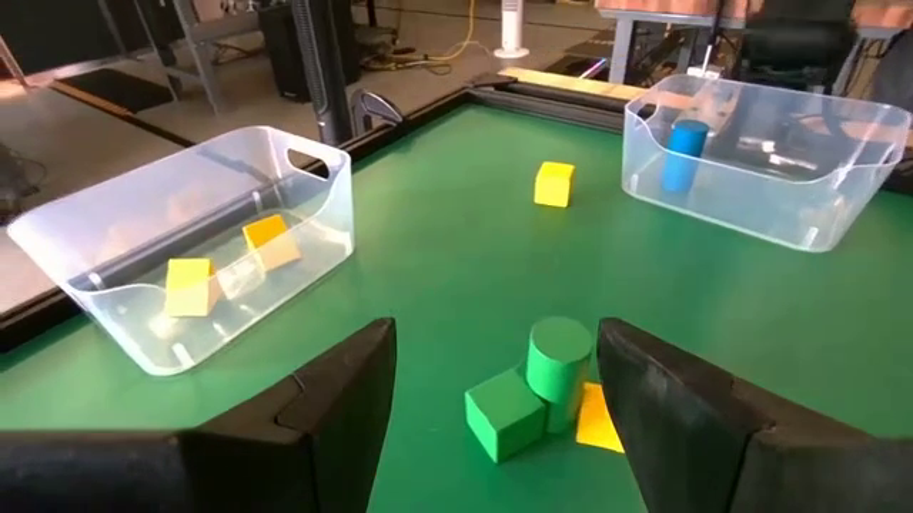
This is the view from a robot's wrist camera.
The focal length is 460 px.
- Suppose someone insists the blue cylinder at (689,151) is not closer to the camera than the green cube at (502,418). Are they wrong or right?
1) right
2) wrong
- 1
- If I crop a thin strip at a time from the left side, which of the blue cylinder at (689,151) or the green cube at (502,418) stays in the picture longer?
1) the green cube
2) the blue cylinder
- 2
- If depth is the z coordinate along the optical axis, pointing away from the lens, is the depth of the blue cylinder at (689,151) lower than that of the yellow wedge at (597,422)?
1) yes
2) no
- 2
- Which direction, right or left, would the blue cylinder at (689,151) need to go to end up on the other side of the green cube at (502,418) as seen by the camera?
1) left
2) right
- 1
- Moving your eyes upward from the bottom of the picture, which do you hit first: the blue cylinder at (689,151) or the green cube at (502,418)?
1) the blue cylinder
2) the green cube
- 2
